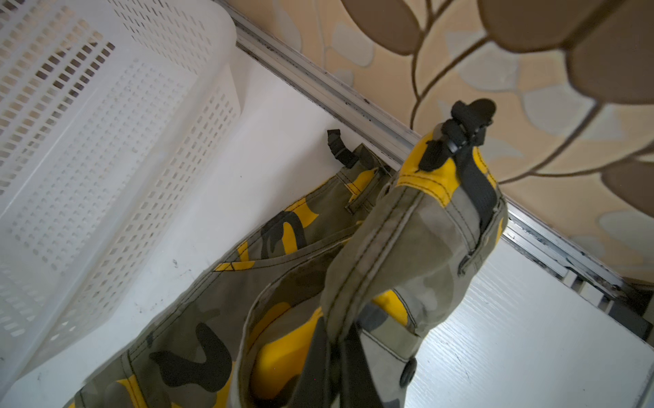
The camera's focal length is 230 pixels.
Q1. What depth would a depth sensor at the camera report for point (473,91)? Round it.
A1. Depth: 0.22 metres.

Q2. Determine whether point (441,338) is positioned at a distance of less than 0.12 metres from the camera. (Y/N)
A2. N

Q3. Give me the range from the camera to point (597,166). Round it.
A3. 0.19 metres or so.

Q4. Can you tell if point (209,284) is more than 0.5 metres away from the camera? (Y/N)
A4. N

